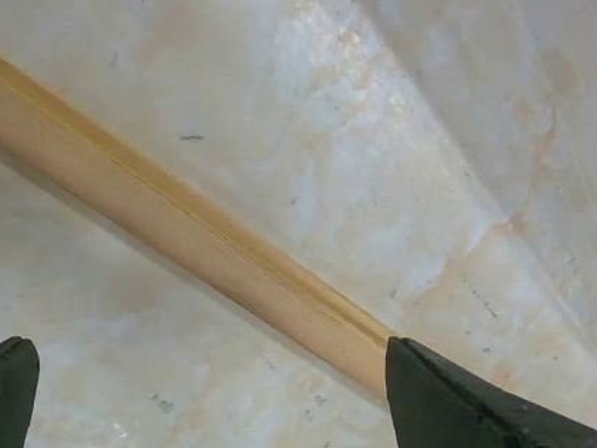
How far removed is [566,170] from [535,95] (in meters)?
0.031

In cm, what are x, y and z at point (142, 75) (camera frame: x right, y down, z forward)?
(-4.7, -4.4, 18.2)

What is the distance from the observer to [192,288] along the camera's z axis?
20.0 centimetres

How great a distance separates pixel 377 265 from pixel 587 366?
10.3cm

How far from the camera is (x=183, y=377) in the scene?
205mm

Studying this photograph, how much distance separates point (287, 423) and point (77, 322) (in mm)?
85

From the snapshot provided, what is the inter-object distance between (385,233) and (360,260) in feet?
0.040

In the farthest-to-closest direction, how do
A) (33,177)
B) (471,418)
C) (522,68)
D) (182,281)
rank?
(522,68), (182,281), (33,177), (471,418)

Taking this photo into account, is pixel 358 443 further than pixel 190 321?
Yes

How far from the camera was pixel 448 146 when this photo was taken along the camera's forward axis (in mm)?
218

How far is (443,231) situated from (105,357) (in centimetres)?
12.5

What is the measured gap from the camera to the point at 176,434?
0.209m

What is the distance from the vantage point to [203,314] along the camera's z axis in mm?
203

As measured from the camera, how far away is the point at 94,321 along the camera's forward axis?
0.629 feet

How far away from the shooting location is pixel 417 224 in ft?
0.725

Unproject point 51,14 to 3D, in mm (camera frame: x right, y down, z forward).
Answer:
(-71, -60, 171)

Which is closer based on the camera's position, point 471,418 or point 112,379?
point 471,418

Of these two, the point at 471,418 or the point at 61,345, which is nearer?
the point at 471,418

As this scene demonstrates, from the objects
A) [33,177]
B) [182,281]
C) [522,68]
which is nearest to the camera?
[33,177]

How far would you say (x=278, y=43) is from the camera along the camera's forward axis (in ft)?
0.634

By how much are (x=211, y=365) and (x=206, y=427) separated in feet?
0.079

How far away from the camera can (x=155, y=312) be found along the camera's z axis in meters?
0.198

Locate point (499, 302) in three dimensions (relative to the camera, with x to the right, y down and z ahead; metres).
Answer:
(0.073, 0.030, 0.238)
